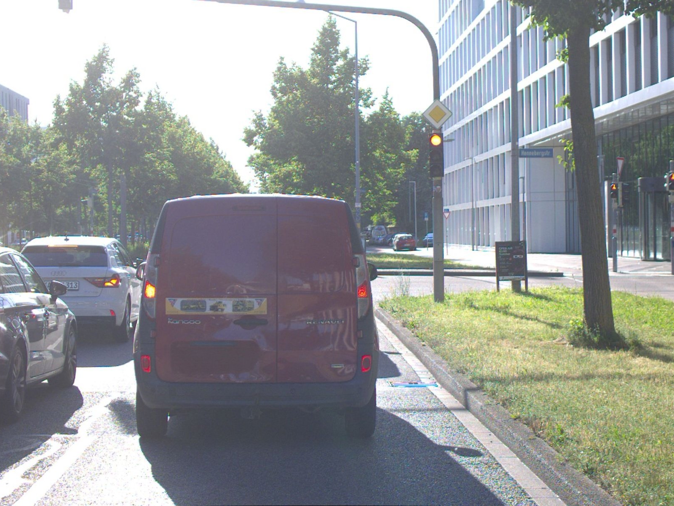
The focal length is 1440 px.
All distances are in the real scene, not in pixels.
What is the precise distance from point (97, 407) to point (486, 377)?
144 inches

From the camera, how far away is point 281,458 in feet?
31.7

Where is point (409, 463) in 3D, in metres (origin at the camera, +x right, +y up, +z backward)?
(0.48, -1.38, -9.57)

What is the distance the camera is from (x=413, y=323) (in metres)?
21.8

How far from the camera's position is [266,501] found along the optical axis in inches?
322

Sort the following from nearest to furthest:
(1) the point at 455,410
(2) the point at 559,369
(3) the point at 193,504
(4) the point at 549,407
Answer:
(3) the point at 193,504, (4) the point at 549,407, (1) the point at 455,410, (2) the point at 559,369

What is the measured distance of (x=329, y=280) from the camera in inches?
394

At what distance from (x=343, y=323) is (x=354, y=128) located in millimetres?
59623

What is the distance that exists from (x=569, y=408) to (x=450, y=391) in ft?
10.4

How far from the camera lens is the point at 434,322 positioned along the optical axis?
2134 cm

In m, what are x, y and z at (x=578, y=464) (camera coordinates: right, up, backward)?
(1.47, -1.28, -8.84)

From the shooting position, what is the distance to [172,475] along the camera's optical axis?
9.08 meters

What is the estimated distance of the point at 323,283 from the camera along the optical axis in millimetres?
9972

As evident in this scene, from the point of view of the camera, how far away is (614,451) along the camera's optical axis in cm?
908

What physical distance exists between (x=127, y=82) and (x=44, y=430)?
62146 millimetres

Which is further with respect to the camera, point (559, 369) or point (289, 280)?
point (559, 369)

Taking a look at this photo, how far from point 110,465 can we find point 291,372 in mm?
1420

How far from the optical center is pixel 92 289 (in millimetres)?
18898

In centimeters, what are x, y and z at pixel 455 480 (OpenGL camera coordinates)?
(74, -141, -907)

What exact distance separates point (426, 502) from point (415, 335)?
455 inches

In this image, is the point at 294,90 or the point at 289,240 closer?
the point at 289,240

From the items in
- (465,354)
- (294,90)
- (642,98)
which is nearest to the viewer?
(465,354)

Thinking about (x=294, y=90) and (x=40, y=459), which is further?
(x=294, y=90)
